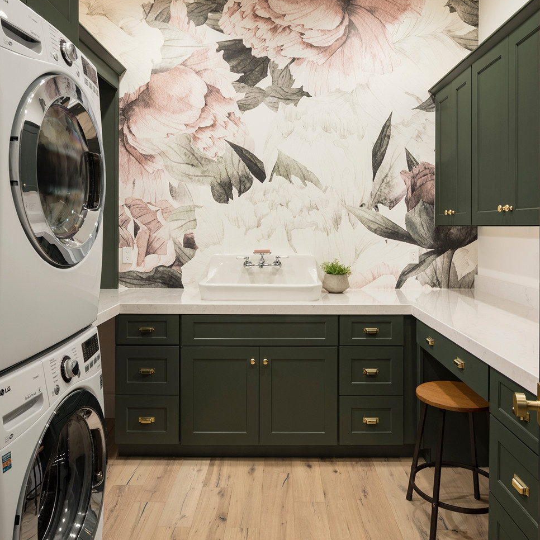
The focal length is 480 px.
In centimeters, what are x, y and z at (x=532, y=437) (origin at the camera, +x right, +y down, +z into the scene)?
(74, 47, 135)

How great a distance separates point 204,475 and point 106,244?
5.40ft

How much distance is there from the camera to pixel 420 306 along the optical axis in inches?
103

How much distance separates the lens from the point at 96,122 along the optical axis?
151 cm

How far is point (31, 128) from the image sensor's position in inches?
41.6

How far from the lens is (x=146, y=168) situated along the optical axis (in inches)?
128

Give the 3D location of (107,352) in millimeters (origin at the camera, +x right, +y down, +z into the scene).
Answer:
(-1130, 571, 3318)

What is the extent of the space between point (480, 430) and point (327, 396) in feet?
2.80

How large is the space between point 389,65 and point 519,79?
129 centimetres

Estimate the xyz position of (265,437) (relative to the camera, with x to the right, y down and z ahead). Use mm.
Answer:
(-24, 957, 2725)

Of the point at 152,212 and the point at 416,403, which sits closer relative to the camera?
the point at 416,403

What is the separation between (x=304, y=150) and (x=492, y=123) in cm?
124

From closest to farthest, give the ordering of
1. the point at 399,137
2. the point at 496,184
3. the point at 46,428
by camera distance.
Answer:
1. the point at 46,428
2. the point at 496,184
3. the point at 399,137

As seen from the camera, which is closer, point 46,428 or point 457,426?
point 46,428

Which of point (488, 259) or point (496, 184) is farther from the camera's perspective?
point (488, 259)

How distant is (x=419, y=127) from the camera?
10.6 feet

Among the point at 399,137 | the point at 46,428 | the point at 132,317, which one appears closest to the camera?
the point at 46,428

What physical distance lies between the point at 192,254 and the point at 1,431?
7.63 feet

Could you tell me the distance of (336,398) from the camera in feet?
8.92

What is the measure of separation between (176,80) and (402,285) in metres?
2.06

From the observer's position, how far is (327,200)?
3240 millimetres

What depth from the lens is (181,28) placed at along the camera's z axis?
3.21 meters

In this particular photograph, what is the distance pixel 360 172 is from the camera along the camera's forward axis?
324cm
